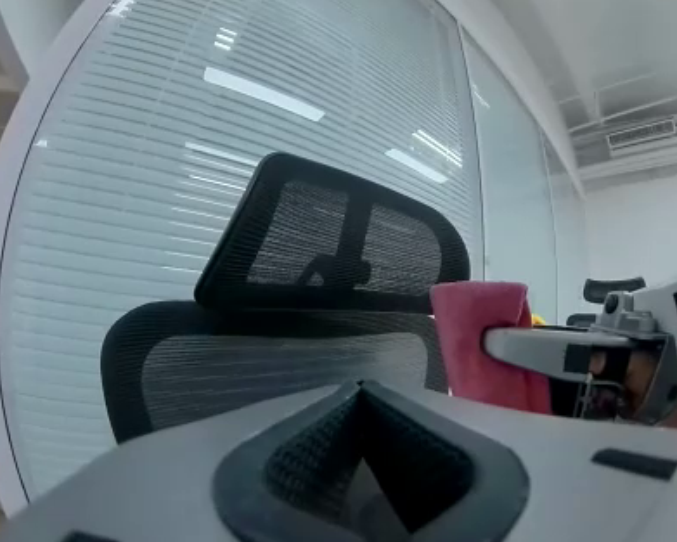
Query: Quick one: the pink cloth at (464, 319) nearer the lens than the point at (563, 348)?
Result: nope
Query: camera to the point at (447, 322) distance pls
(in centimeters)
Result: about 20 cm
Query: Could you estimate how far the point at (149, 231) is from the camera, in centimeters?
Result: about 32 cm
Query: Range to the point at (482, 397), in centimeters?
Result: about 17 cm
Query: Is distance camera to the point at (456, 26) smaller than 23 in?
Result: nope
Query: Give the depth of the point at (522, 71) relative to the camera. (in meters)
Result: about 1.42 m
